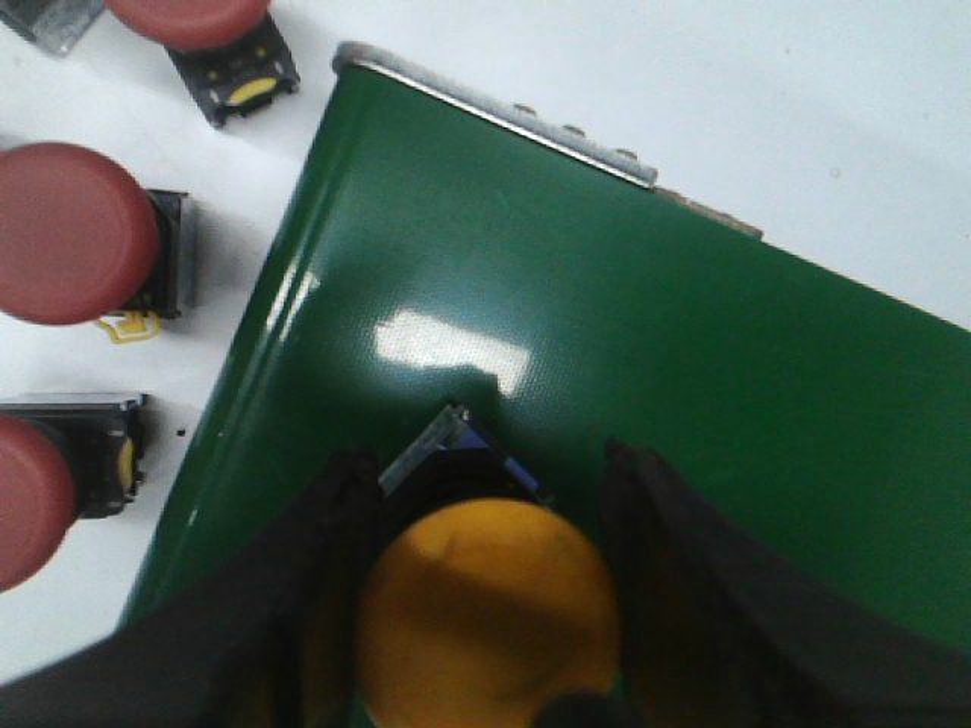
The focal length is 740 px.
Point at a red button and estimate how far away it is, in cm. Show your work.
Location: (79, 228)
Edges: (79, 147), (79, 322)
Apparent span = 322 - 147 = 175 px
Real span: about 3.6 cm
Depth = focal length * real span / apparent span = 740 * 3.6 / 175 = 15.2 cm
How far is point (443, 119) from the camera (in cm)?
17.2
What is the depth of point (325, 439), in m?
0.168
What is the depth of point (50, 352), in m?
0.218
